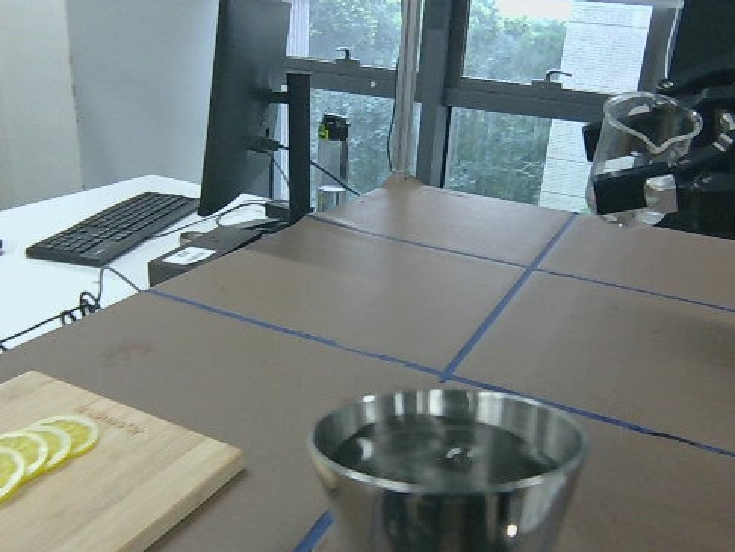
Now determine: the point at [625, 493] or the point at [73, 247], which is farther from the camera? The point at [73, 247].
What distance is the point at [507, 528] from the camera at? 7.1 inches.
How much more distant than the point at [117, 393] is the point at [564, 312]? 10.4 inches.
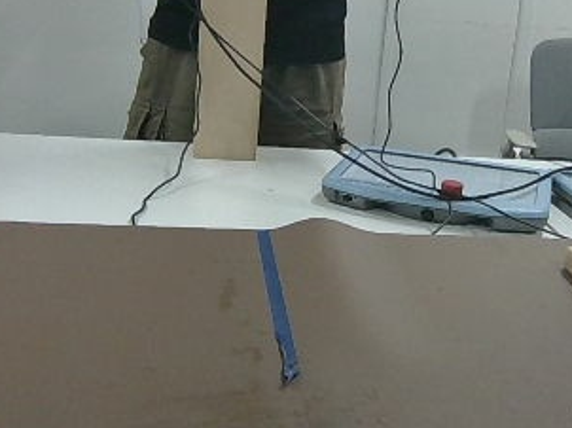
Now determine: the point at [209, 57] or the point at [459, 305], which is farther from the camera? The point at [209, 57].
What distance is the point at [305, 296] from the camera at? 24.1 inches.
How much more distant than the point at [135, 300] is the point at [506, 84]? 83.6 inches.
